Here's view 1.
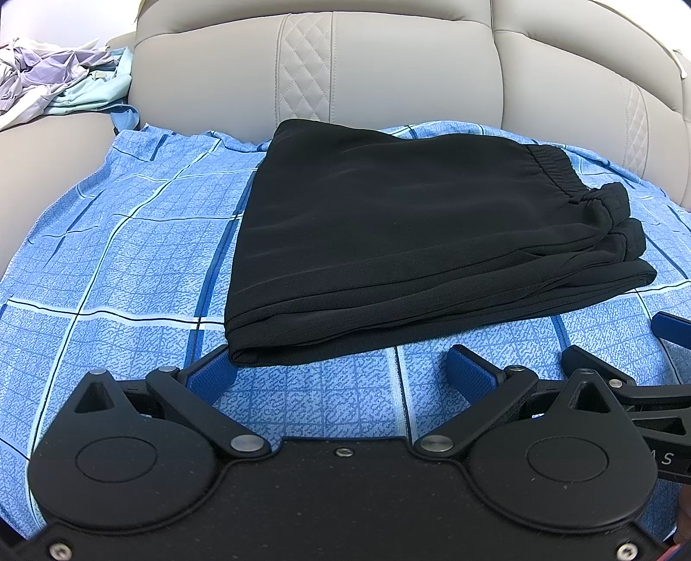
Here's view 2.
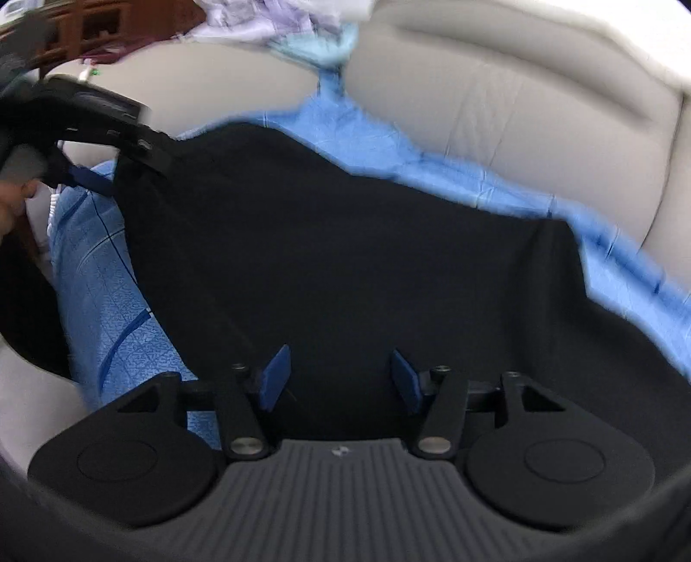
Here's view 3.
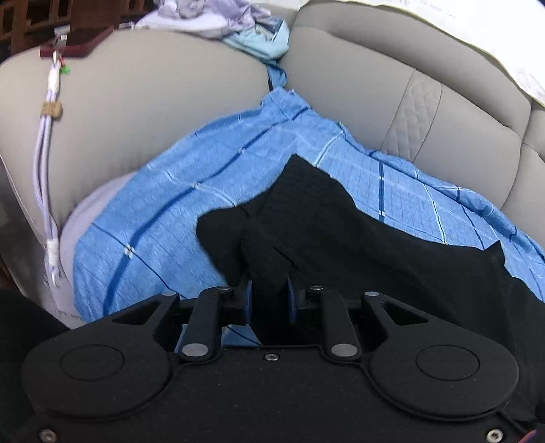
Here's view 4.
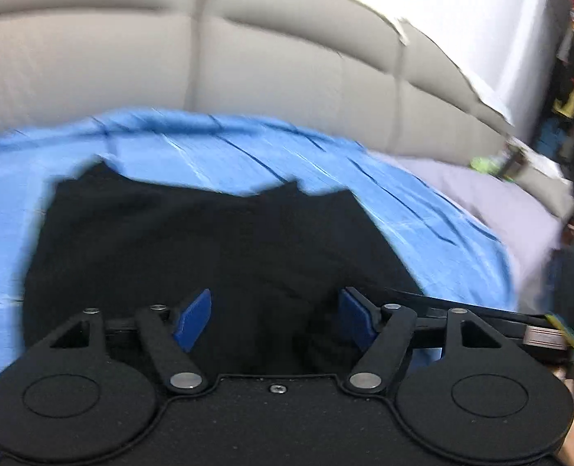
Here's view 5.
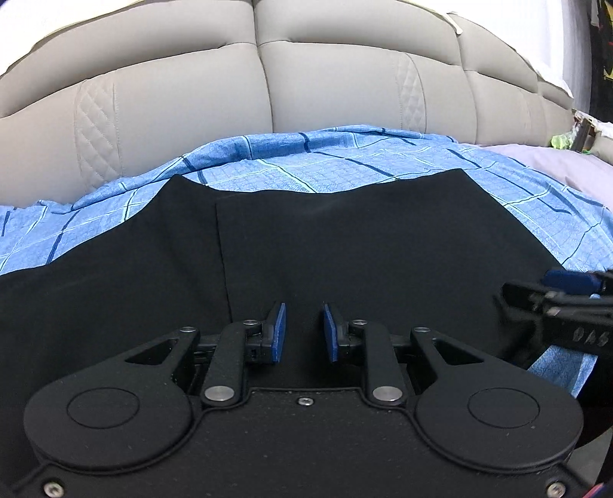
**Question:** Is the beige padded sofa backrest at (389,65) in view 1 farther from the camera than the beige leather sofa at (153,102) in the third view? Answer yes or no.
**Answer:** Yes.

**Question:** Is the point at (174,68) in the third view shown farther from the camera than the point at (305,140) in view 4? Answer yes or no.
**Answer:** No.

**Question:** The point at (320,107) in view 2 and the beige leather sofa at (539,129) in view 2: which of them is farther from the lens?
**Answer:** The point at (320,107) in view 2.

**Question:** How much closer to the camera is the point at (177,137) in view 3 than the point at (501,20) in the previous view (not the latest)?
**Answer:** 98.9 centimetres.

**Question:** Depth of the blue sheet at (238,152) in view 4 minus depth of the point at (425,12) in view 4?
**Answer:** About -48.7 centimetres.

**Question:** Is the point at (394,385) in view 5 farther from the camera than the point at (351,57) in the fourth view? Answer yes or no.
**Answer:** No.

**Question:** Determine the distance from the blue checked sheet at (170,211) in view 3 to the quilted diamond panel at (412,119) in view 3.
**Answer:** About 51.8 centimetres.

